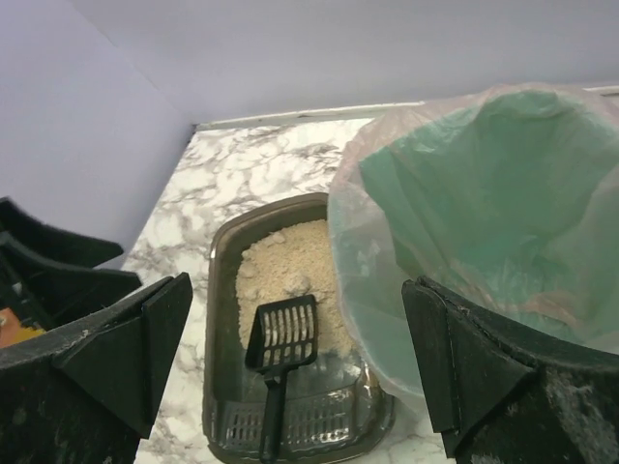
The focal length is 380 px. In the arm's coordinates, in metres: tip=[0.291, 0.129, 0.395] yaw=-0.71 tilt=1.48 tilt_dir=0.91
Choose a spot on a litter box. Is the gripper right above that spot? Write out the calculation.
Litter box: pixel (338, 408)
Going straight down, the gripper lands at: (386, 364)
Gap right in the picture ≈ -0.105 m
Gap up in the picture ≈ 0.009 m (measured parallel to the ground, though from here the point appears below the landing spot)
Picture right, in the arm's axes = (cos(yaw), sin(yaw)) = (cos(-0.71), sin(-0.71)) = (0.758, -0.652)
Picture up, in the arm's axes = (-sin(yaw), cos(yaw)) = (0.652, 0.758)
Move = gap right × picture right + gap up × picture up = -0.105 × (0.758, -0.652) + 0.009 × (0.652, 0.758) = (-0.074, 0.075) m
Goal = tip + move = (0.291, 0.129) + (-0.074, 0.075) = (0.217, 0.204) m
Length of the move = √((-0.074)² + 0.075²) = 0.105 m
Lined up (within 0.02 m)? 0.105 ≥ 0.02, so no
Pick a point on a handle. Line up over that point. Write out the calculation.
Handle: pixel (276, 384)
Going straight down, the gripper lands at: (386, 364)
Gap right in the picture ≈ -0.183 m
Gap up in the picture ≈ 0.041 m (measured parallel to the ground, though from here the point appears below the landing spot)
Picture right, in the arm's axes = (cos(yaw), sin(yaw)) = (cos(-0.71), sin(-0.71)) = (0.758, -0.652)
Picture up, in the arm's axes = (-sin(yaw), cos(yaw)) = (0.652, 0.758)
Move = gap right × picture right + gap up × picture up = -0.183 × (0.758, -0.652) + 0.041 × (0.652, 0.758) = (-0.112, 0.150) m
Goal = tip + move = (0.291, 0.129) + (-0.112, 0.150) = (0.179, 0.279) m
Length of the move = √((-0.112)² + 0.150²) = 0.187 m
Lined up before the move (within 0.02 m)? 0.187 ≥ 0.02, so no
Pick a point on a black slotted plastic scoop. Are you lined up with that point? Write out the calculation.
Black slotted plastic scoop: pixel (284, 329)
Going straight down, the gripper lands at: (386, 364)
Gap right in the picture ≈ -0.206 m
Gap up in the picture ≈ 0.134 m
Picture right, in the arm's axes = (cos(yaw), sin(yaw)) = (cos(-0.71), sin(-0.71)) = (0.758, -0.652)
Picture up, in the arm's axes = (-sin(yaw), cos(yaw)) = (0.652, 0.758)
Move = gap right × picture right + gap up × picture up = -0.206 × (0.758, -0.652) + 0.134 × (0.652, 0.758) = (-0.069, 0.236) m
Goal = tip + move = (0.291, 0.129) + (-0.069, 0.236) = (0.222, 0.365) m
Length of the move = √((-0.069)² + 0.236²) = 0.246 m
Lined up (within 0.02 m)? 0.246 ≥ 0.02, so no
